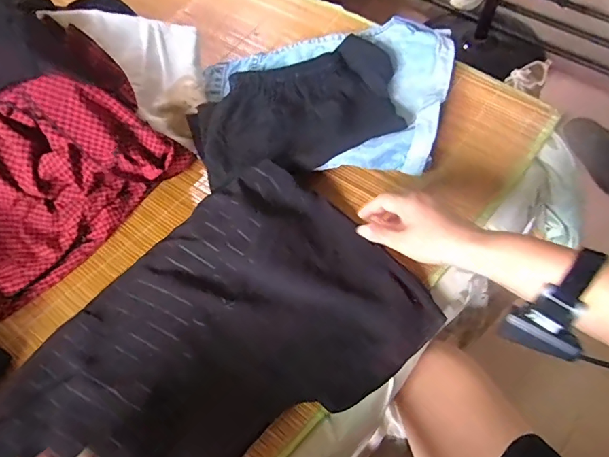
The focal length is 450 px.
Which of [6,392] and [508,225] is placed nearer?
[6,392]

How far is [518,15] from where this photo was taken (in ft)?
5.300

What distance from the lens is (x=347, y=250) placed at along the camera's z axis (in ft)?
1.757

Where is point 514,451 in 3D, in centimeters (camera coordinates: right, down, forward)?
(21.5, 22.9, 44.9)

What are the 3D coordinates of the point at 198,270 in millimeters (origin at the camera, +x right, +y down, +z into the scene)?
(-122, 49, 513)

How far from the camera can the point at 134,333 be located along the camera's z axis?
47.8 cm

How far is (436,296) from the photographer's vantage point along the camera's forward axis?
1.725 ft

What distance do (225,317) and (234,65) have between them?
400 millimetres

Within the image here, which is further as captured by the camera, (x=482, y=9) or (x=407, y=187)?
(x=482, y=9)

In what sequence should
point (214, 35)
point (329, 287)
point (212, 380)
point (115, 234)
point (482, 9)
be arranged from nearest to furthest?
1. point (212, 380)
2. point (329, 287)
3. point (115, 234)
4. point (214, 35)
5. point (482, 9)

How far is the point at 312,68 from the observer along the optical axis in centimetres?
66.5

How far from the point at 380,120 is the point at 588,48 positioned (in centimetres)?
131.9

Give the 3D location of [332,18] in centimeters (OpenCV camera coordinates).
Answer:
(4.4, -33.9, 77.3)

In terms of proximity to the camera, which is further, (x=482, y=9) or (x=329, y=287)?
(x=482, y=9)

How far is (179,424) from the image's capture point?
435 millimetres

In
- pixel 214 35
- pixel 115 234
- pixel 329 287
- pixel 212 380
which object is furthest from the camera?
pixel 214 35

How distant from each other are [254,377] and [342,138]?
1.051ft

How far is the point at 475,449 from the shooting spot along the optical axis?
461mm

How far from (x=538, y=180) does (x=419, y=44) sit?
0.258 m

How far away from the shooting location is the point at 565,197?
653 mm

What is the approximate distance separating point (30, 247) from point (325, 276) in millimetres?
364

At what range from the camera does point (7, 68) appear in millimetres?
477

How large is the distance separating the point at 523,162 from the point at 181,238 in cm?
46.5
